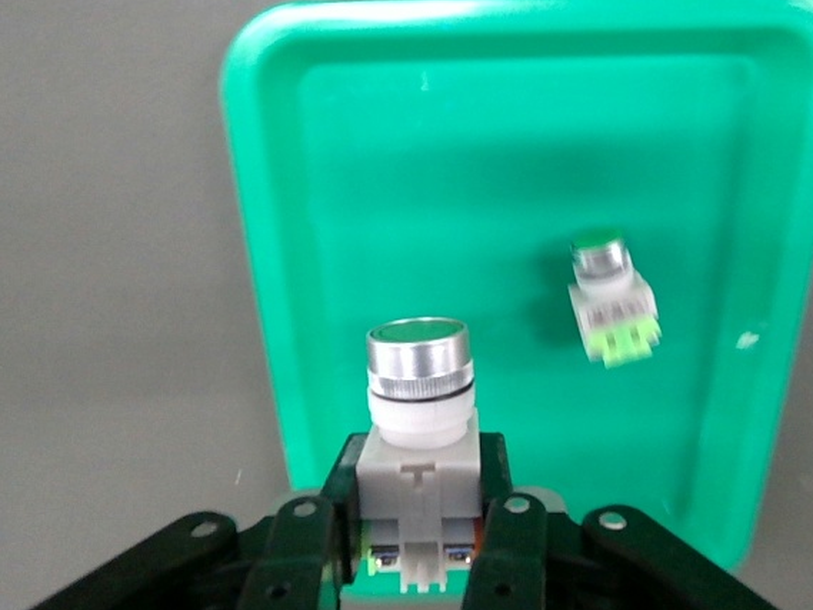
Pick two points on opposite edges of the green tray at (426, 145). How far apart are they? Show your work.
Real size ≈ 27.1 cm
Opposite edges: (238, 182), (807, 288)
Size in pixels = √((807 - 238)² + (288 - 182)²) = 579 px
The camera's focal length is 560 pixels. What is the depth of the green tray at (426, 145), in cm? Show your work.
Depth = focal length × real size / size in pixels = 560 × 27.1 / 579 = 26.2 cm
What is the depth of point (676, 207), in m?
0.279
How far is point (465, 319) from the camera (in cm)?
30.1
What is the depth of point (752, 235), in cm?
27.4
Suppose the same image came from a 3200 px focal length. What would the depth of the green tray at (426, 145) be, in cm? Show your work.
Depth = focal length × real size / size in pixels = 3200 × 27.1 / 579 = 149.8 cm
